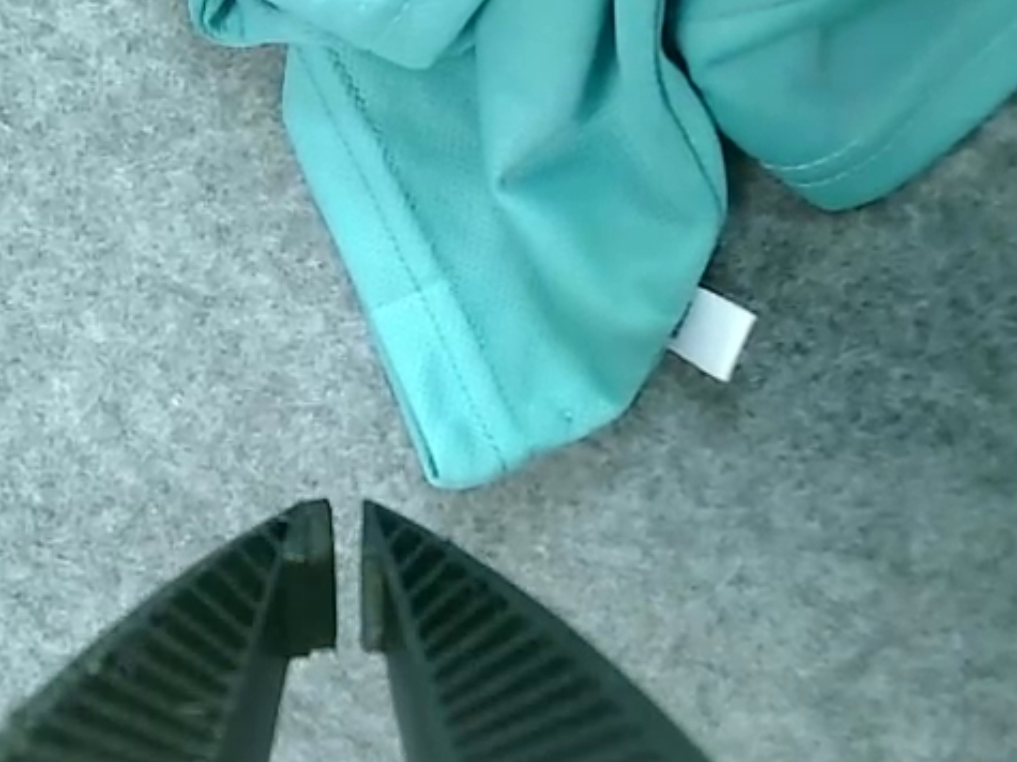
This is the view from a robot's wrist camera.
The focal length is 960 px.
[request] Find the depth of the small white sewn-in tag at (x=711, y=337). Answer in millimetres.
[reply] 177 millimetres from the camera.
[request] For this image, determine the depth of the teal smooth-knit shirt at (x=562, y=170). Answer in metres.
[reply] It's roughly 0.178 metres from the lens.
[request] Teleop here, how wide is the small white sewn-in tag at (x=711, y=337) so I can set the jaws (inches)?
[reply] About 0.5 inches.
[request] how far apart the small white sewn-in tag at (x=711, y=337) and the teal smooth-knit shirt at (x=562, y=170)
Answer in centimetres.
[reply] Around 4.1 centimetres, point to point.
